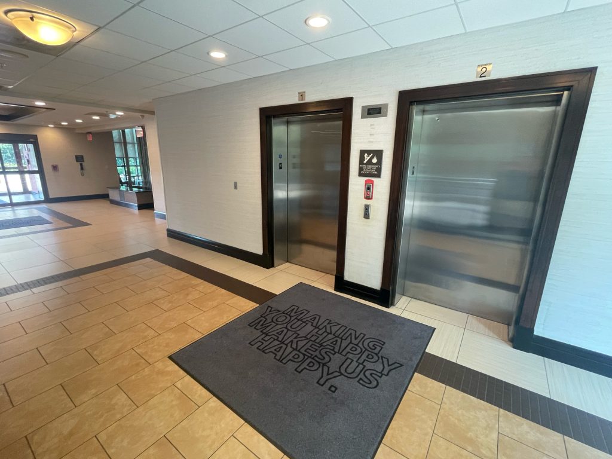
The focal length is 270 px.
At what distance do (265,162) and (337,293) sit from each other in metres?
2.16

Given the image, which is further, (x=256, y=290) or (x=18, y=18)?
(x=256, y=290)

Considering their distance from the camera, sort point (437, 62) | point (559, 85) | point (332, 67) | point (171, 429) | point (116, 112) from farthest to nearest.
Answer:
point (116, 112) > point (332, 67) > point (437, 62) > point (559, 85) > point (171, 429)

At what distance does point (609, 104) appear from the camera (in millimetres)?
2020

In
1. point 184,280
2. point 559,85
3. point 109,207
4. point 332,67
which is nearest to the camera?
point 559,85

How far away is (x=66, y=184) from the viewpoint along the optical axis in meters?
10.5

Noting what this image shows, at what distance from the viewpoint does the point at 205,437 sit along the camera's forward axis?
1736 millimetres

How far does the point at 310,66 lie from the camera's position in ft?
11.1

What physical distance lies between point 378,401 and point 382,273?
59.8 inches

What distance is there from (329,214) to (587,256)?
9.01ft

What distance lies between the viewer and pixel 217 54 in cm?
301

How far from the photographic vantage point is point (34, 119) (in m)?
8.18

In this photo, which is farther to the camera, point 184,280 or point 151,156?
point 151,156

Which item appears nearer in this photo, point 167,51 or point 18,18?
point 18,18

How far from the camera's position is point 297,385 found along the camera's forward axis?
215 cm

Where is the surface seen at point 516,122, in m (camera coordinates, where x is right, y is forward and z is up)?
(2.00, 2.58, 1.02)

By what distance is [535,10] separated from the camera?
6.58 ft

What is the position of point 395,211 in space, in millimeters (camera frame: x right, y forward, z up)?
(1005, 3023, 204)

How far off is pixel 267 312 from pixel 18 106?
820cm

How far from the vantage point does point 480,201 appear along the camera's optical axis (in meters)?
2.90

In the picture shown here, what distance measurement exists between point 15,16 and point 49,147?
10489 mm

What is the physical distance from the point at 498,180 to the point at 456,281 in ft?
3.97

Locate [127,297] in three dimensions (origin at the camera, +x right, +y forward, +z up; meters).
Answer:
(-2.27, 3.44, -0.86)
